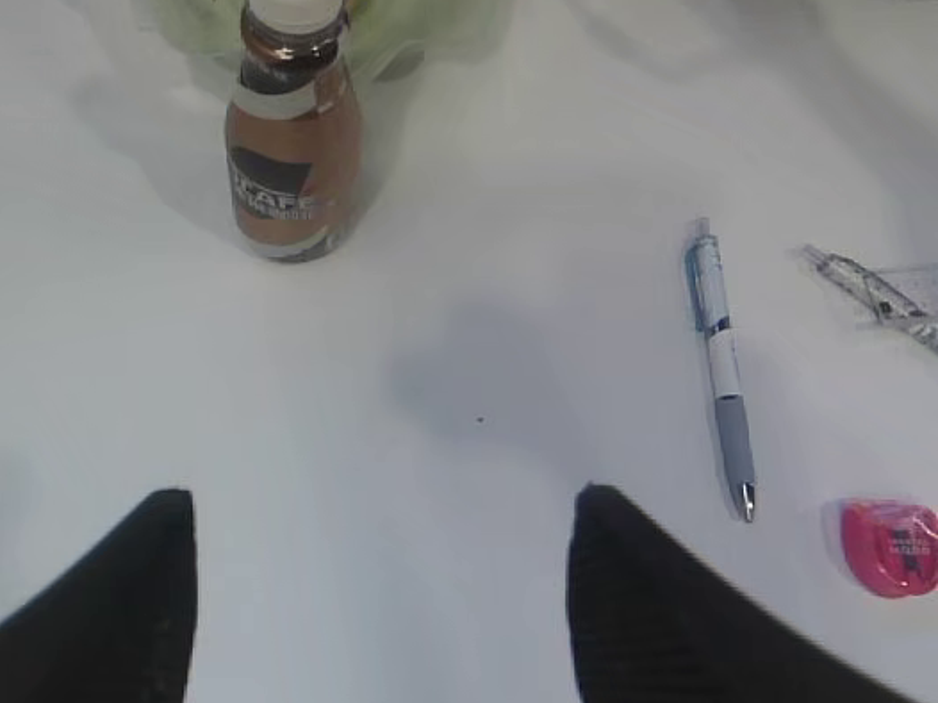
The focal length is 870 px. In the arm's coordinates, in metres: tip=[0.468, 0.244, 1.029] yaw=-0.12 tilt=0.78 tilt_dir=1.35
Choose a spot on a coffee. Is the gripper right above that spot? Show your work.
Coffee: at (291, 118)
Where the gripper would land: (311, 645)
Gap right in the picture ≈ -0.017 m
Gap up in the picture ≈ 0.175 m
Picture right, in the arm's axes = (cos(yaw), sin(yaw)) = (cos(-0.12), sin(-0.12)) = (0.993, -0.120)
Picture up, in the arm's axes = (-sin(yaw), cos(yaw)) = (0.120, 0.993)
Move = gap right × picture right + gap up × picture up = -0.017 × (0.993, -0.120) + 0.175 × (0.120, 0.993) = (0.004, 0.176) m
New position = tip + move = (0.468, 0.244) + (0.004, 0.176) = (0.472, 0.420) m
Distance to move = √(0.004² + 0.176²) = 0.176 m
Lined up (within 0.02 m)? 0.176 ≥ 0.02, so no
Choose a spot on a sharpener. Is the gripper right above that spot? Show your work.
Sharpener: at (888, 545)
Where the gripper would land: (311, 645)
Gap right in the picture ≈ 0.240 m
Gap up in the picture ≈ 0.041 m
Picture right, in the arm's axes = (cos(yaw), sin(yaw)) = (cos(-0.12), sin(-0.12)) = (0.993, -0.120)
Picture up, in the arm's axes = (-sin(yaw), cos(yaw)) = (0.120, 0.993)
Move = gap right × picture right + gap up × picture up = 0.240 × (0.993, -0.120) + 0.041 × (0.120, 0.993) = (0.243, 0.012) m
New position = tip + move = (0.468, 0.244) + (0.243, 0.012) = (0.711, 0.256) m
Distance to move = √(0.243² + 0.012²) = 0.243 m
Lined up (within 0.02 m)? 0.243 ≥ 0.02, so no
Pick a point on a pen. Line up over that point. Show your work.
Pen: at (721, 366)
Where the gripper would land: (311, 645)
Gap right in the picture ≈ 0.186 m
Gap up in the picture ≈ 0.122 m
Picture right, in the arm's axes = (cos(yaw), sin(yaw)) = (cos(-0.12), sin(-0.12)) = (0.993, -0.120)
Picture up, in the arm's axes = (-sin(yaw), cos(yaw)) = (0.120, 0.993)
Move = gap right × picture right + gap up × picture up = 0.186 × (0.993, -0.120) + 0.122 × (0.120, 0.993) = (0.199, 0.099) m
New position = tip + move = (0.468, 0.244) + (0.199, 0.099) = (0.667, 0.343) m
Distance to move = √(0.199² + 0.099²) = 0.222 m
Lined up before the move (within 0.02 m)? 0.222 ≥ 0.02, so no
